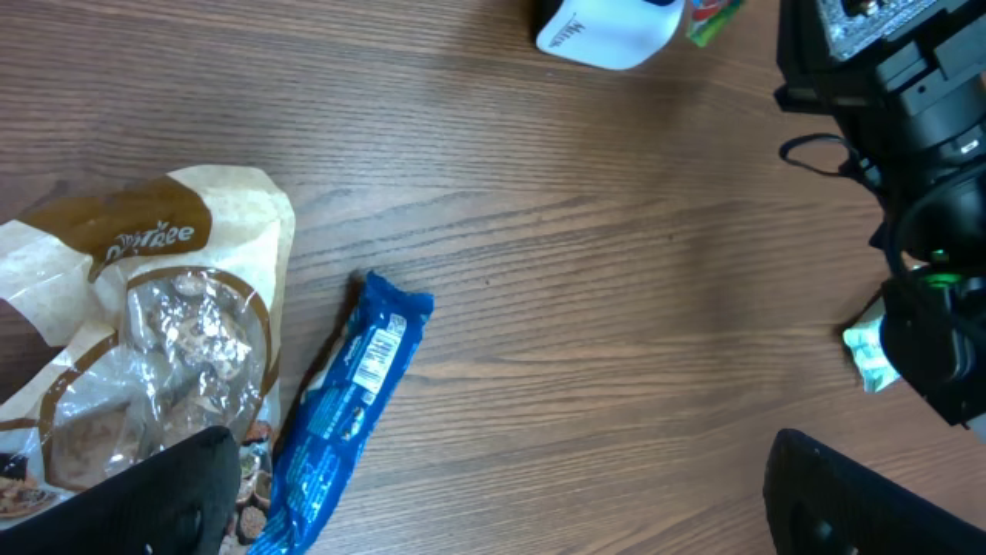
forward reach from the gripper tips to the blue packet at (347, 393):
162 millimetres
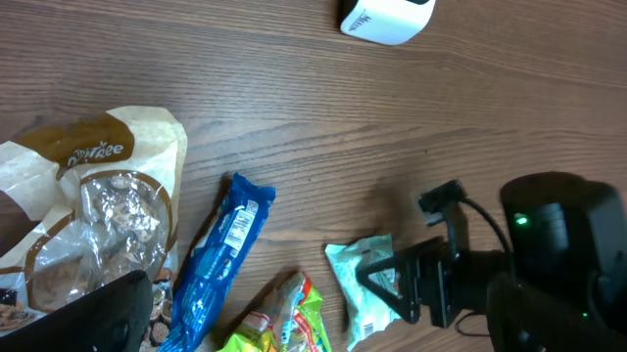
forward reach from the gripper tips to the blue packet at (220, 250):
162 millimetres
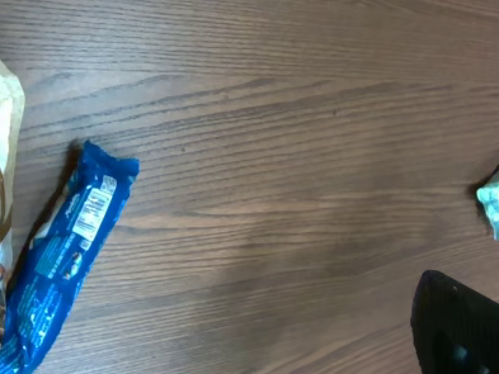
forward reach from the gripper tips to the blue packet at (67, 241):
163 millimetres
